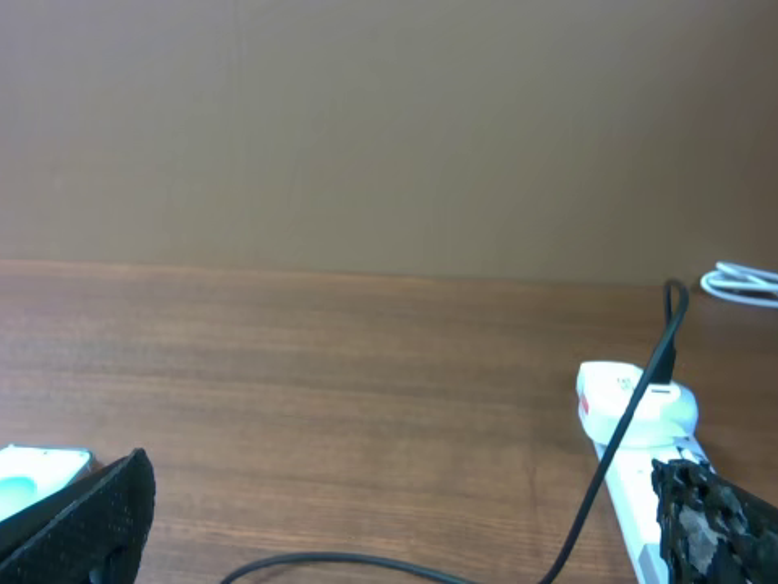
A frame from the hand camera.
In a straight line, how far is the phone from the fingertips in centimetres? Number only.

35.3

